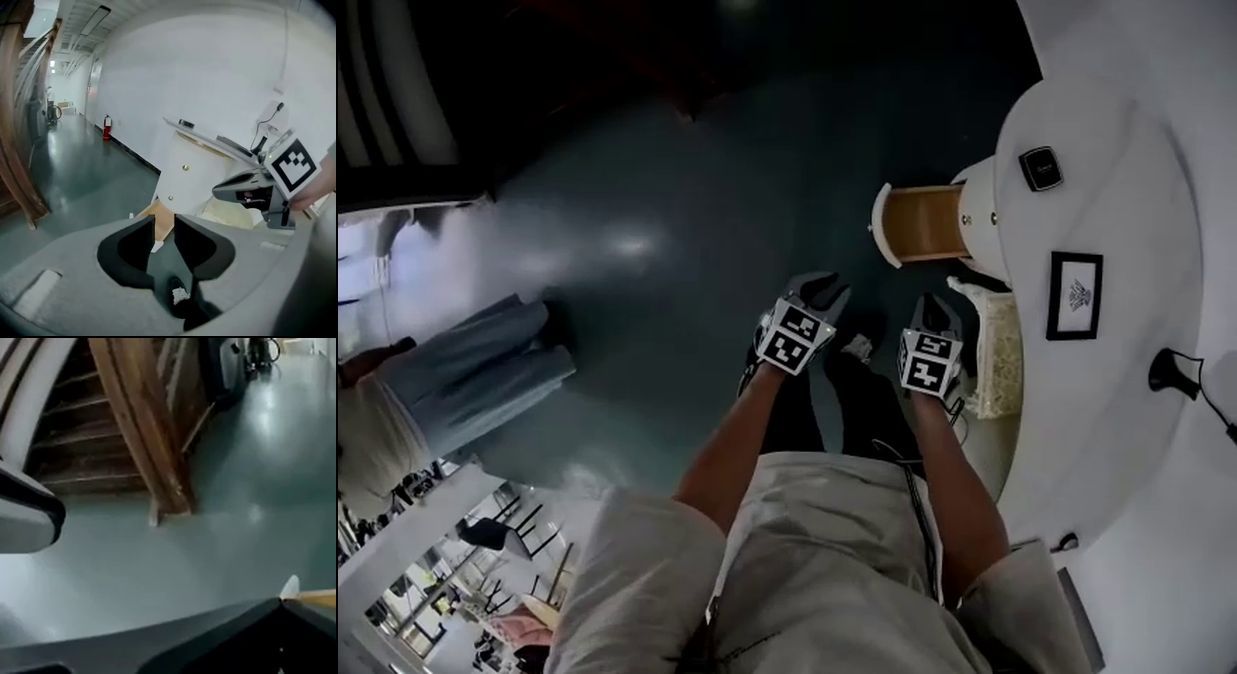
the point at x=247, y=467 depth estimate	4.4 feet
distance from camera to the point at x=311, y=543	2.6 feet
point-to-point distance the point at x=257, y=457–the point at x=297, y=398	3.7 feet
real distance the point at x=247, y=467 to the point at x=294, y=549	2.2 feet
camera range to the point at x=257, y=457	4.5 feet
